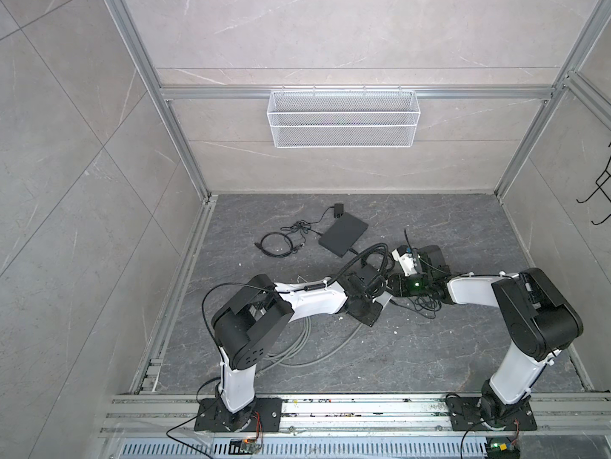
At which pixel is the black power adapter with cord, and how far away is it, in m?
(338, 209), 1.172 m
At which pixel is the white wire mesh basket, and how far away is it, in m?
(370, 121), 0.909 m
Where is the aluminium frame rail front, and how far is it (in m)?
(578, 411), 0.765 m
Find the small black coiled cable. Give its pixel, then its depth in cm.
(259, 244), 106.6 cm
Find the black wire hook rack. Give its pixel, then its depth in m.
(606, 182), 0.776 m
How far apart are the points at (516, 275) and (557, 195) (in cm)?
59.3
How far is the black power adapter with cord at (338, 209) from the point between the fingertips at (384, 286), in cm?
35.4
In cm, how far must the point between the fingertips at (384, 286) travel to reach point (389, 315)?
8.8
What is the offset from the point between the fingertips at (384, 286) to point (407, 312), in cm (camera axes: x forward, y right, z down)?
-3.9, 6.4, 7.0
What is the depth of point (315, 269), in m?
1.020
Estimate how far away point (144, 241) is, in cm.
88.4
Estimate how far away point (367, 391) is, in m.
0.788
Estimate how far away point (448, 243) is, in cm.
108.6
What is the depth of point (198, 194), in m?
1.240
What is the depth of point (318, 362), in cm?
83.1
